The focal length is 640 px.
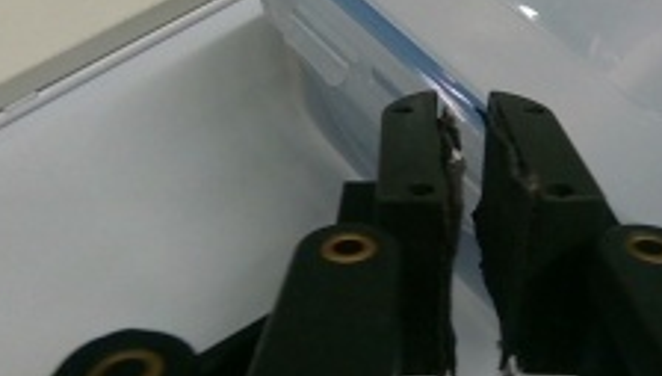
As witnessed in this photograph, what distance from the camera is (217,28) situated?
0.692ft

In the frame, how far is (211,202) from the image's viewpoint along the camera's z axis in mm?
179

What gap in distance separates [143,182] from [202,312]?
0.042 meters

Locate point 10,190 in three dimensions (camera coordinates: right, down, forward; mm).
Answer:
(-85, 0, 183)

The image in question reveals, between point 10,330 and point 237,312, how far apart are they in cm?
5.3

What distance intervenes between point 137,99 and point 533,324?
149 millimetres

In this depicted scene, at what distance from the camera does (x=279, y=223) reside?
17.5cm

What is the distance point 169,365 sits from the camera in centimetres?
6.2

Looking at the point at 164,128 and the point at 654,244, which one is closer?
the point at 654,244

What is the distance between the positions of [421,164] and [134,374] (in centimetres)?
4.2

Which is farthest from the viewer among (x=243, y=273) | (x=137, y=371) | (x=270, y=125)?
(x=270, y=125)

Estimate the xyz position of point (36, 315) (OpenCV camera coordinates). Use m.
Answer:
(-0.070, 0.030, 0.165)

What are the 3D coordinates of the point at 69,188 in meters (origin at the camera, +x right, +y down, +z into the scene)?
(-0.070, -0.001, 0.183)

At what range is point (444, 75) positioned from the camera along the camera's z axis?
106 millimetres

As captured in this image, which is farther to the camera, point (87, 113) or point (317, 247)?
point (87, 113)

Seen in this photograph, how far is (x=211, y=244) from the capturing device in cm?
17.3

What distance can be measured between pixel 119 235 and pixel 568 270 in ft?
0.422

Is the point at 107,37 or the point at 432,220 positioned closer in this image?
the point at 432,220

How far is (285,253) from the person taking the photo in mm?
171

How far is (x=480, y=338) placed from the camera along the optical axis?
0.157m

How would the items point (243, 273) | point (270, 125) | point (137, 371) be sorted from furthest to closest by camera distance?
point (270, 125), point (243, 273), point (137, 371)

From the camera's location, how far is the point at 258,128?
7.51 inches

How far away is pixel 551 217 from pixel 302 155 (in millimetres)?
116
